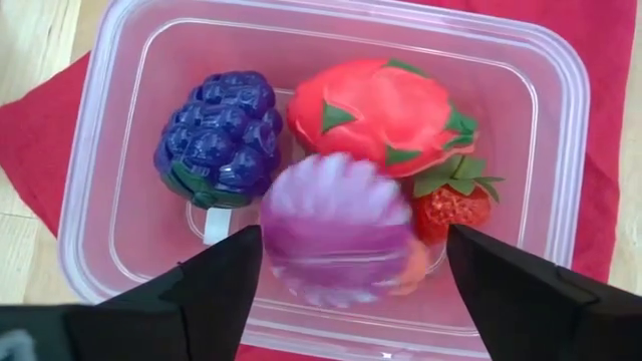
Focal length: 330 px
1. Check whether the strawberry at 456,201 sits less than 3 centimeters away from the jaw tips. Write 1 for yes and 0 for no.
0
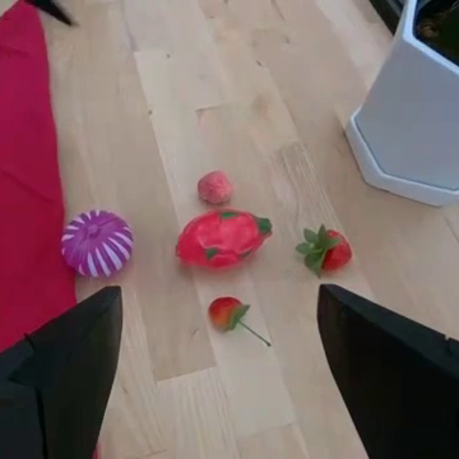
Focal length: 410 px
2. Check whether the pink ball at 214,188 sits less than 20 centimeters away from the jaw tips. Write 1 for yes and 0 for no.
0
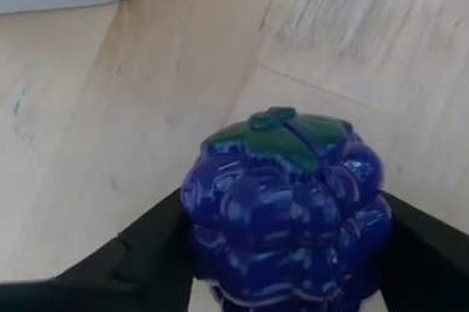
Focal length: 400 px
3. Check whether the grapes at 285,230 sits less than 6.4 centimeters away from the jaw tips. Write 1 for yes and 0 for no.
1
